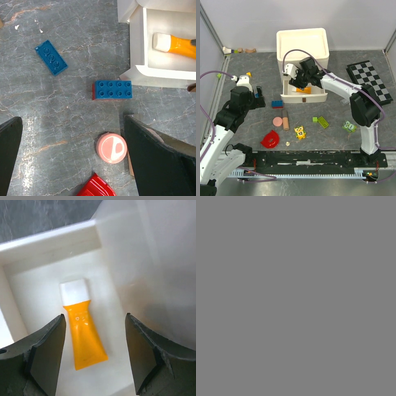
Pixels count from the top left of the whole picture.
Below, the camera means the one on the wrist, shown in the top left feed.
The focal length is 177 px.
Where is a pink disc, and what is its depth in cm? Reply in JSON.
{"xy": [111, 147], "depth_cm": 31.8}
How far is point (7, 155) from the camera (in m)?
0.114
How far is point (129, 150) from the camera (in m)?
0.135
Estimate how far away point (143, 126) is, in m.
0.115
